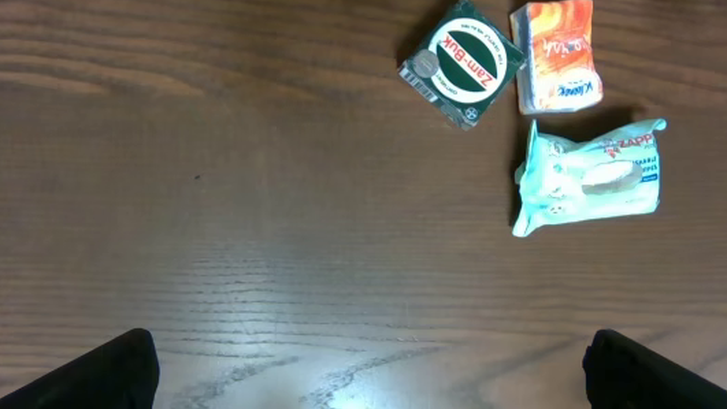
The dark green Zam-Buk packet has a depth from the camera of 30 cm.
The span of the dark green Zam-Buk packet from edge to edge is 6 cm.
